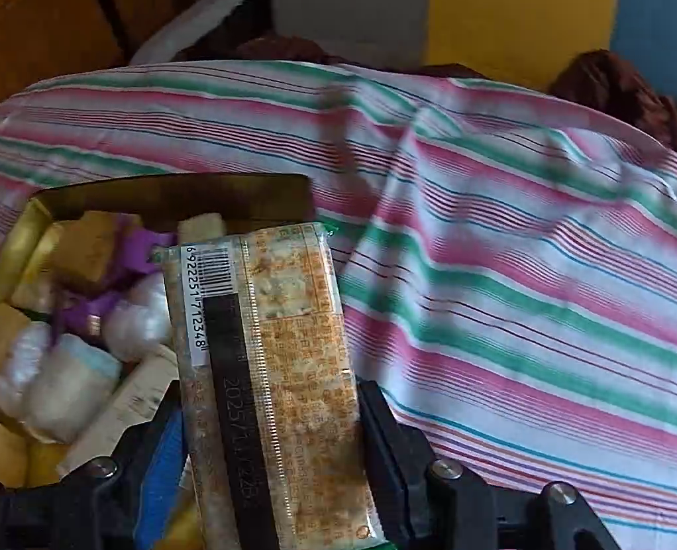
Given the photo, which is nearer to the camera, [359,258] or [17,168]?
[359,258]

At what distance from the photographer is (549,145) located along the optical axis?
1.057 ft

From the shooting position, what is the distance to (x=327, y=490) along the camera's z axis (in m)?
0.10

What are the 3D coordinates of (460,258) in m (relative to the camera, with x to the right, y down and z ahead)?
(0.089, -0.012, 0.288)

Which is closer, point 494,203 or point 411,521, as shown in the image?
point 411,521

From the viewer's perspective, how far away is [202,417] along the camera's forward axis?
9.9cm

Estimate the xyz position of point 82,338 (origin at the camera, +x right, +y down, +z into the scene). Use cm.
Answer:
(-17.7, 4.5, 24.0)

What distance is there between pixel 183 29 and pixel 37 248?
521 millimetres

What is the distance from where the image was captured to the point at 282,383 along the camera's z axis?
0.11m

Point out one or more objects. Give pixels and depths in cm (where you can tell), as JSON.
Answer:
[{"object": "cracker packet", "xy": [275, 395], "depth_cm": 10.5}, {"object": "dark red cloth", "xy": [633, 90]}]

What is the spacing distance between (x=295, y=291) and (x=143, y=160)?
34.5cm

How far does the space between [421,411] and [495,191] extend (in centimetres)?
19.0

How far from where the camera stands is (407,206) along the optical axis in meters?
0.29

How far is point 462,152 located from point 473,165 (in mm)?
15

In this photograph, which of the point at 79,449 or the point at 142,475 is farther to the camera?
the point at 79,449

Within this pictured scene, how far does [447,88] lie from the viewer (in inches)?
17.03

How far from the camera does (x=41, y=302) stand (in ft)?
0.88

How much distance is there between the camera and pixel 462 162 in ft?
1.11
